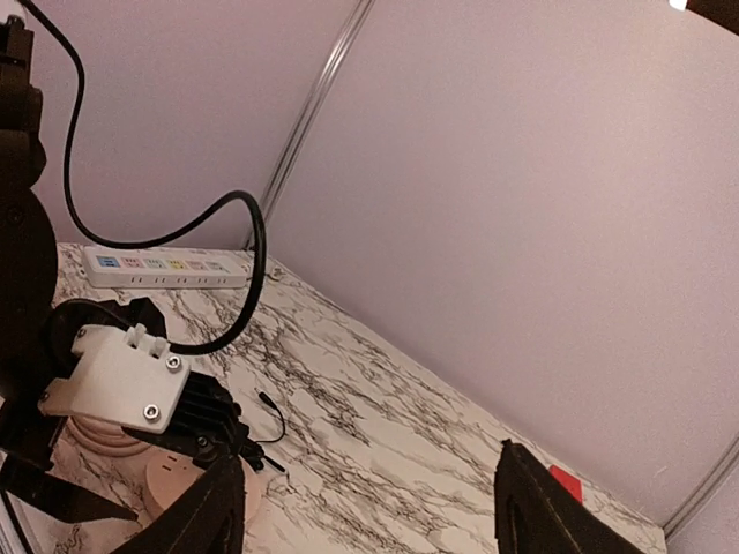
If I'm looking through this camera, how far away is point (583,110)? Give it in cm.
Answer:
approximately 64.3 centimetres
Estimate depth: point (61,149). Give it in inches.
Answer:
approximately 20.7 inches
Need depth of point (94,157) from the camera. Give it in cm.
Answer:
approximately 58.5 centimetres
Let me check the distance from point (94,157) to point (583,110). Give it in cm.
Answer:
approximately 91.9 centimetres
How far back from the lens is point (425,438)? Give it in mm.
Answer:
approximately 543 millimetres
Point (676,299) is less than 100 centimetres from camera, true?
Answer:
yes
